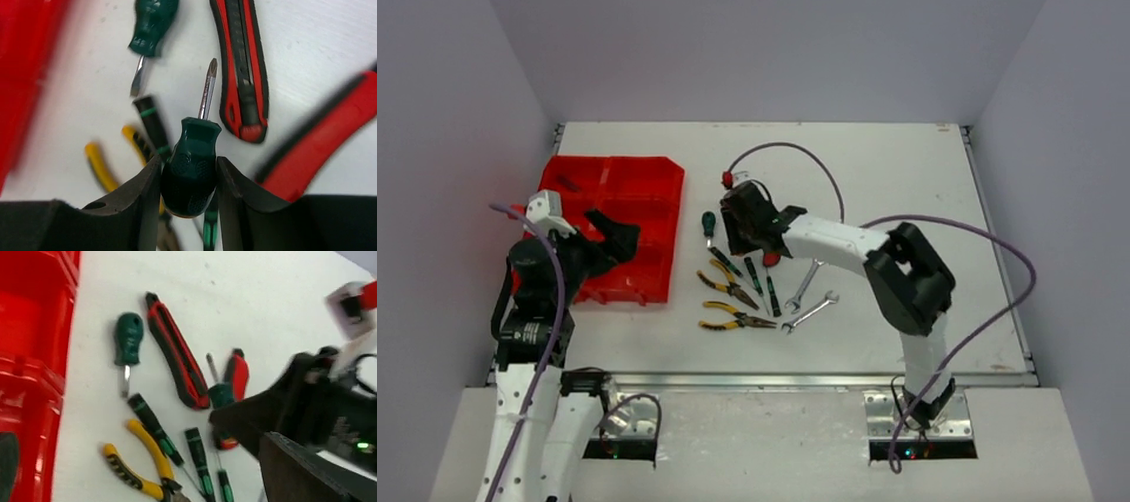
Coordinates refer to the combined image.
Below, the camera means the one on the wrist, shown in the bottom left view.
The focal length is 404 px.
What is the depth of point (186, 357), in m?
0.487
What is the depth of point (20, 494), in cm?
34.0
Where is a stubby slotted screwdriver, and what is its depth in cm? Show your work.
Pixel: (128, 341)
Opposite edges: (128, 313), (128, 395)
Size in pixels = 395 - 313 = 82 px
Actual size ≈ 9.1 cm
Depth = focal length × actual size / size in pixels = 404 × 9.1 / 82 = 44.8 cm
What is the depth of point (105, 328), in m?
0.459
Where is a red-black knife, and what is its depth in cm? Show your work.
Pixel: (175, 348)
Opposite edges: (149, 292), (201, 410)
Size in pixels = √((201 - 149)² + (410 - 292)²) = 129 px
Actual size ≈ 15.7 cm
Depth = focal length × actual size / size in pixels = 404 × 15.7 / 129 = 49.2 cm
